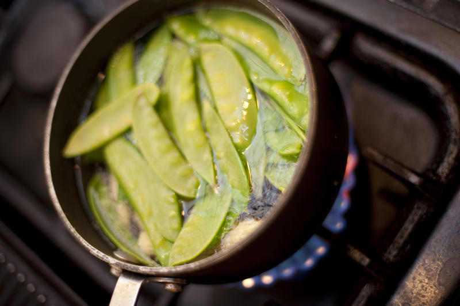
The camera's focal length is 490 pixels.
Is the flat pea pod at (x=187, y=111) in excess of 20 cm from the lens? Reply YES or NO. YES.
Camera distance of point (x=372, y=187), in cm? ~30.4 cm.
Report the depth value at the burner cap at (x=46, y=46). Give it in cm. ~38.1 cm.
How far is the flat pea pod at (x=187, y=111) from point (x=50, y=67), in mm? ~158 mm.
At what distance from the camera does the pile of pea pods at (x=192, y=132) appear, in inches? ~10.7 in.
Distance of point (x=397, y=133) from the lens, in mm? ~301 mm.
